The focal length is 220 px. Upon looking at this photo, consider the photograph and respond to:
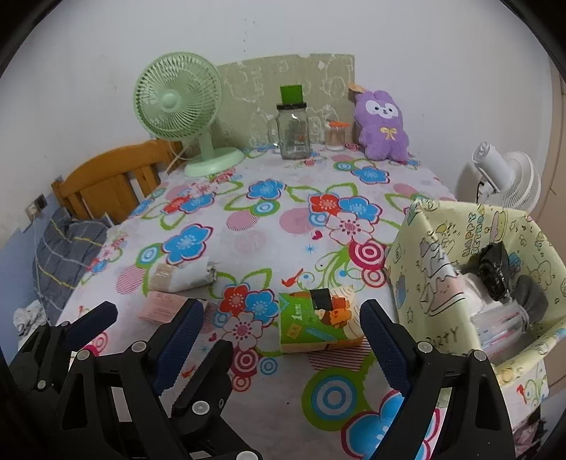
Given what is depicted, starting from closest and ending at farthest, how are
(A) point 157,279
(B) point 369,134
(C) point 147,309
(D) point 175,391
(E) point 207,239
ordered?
1. (D) point 175,391
2. (C) point 147,309
3. (A) point 157,279
4. (E) point 207,239
5. (B) point 369,134

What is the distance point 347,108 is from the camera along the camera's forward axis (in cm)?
52.2

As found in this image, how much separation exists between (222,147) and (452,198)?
64.7 centimetres

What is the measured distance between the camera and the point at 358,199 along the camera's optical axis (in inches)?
13.56

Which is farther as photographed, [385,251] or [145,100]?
[145,100]

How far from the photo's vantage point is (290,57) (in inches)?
17.17

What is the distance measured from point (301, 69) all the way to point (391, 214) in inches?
18.62

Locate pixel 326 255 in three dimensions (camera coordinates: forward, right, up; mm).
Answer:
(259, 54, -16)

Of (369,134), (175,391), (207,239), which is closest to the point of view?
(175,391)

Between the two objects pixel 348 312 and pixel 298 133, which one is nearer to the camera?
pixel 348 312

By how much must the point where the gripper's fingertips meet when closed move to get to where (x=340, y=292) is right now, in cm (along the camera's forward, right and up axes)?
(6.2, 5.3, -0.9)

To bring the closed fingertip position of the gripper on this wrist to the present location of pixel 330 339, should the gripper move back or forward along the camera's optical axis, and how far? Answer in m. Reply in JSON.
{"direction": "forward", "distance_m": 0.031}

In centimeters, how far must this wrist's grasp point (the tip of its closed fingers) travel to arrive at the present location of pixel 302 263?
12.8

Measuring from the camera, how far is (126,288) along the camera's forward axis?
0.248 meters

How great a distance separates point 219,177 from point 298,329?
41.7 centimetres

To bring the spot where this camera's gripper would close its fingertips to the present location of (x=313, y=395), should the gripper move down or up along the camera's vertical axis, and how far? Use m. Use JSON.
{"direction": "down", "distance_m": 0.087}

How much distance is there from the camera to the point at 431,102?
0.449 meters

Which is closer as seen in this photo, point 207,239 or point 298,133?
point 207,239

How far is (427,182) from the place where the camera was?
0.381m

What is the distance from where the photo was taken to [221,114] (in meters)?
0.561

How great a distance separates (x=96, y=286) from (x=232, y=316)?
0.254 metres

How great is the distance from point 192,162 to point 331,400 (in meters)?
0.607

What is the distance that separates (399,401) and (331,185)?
35.4cm

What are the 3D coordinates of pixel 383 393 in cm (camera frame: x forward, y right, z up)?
(13.3, 8.4, -12.4)

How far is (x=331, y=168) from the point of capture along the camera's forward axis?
0.448 metres

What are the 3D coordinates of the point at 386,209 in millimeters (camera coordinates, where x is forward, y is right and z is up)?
(318, 169, 53)

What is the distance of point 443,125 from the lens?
1.594ft
